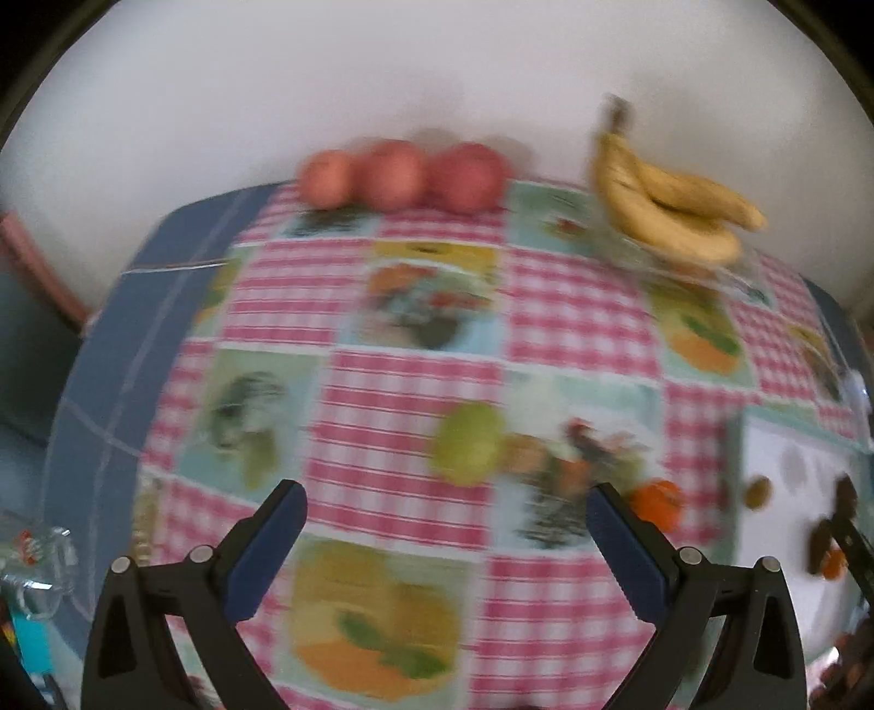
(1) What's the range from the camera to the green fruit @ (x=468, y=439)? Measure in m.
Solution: 0.177m
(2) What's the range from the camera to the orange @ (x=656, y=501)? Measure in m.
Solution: 0.161m
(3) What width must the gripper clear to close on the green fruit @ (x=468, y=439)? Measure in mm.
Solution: 38mm
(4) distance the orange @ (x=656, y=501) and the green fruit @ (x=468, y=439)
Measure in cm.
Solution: 12.1cm
